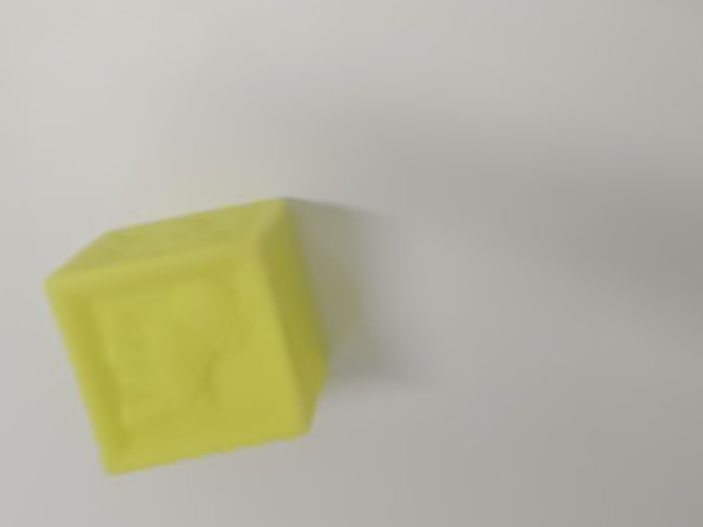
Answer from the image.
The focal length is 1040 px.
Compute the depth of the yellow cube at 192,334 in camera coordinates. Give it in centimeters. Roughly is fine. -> Looks like 27 cm.
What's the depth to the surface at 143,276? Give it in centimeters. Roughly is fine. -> That's 26 cm.
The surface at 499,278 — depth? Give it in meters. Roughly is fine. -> Close to 0.31 m.
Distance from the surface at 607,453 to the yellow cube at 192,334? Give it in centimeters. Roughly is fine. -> About 14 cm apart.
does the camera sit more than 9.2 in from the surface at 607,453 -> Yes
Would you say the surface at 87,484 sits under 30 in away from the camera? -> Yes
